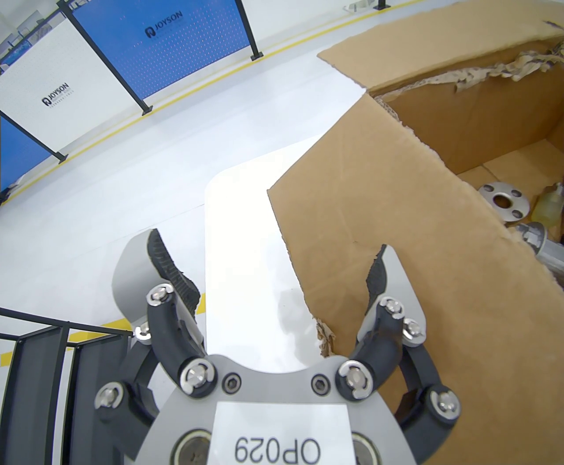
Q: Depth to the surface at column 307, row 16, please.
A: The camera is 2.067 m from the surface at column 307, row 16.
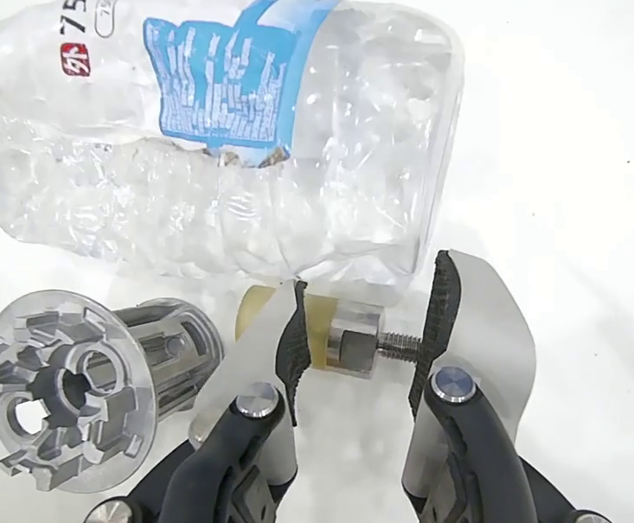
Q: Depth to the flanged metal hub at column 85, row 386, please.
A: The camera is 0.115 m from the flanged metal hub at column 85, row 386.
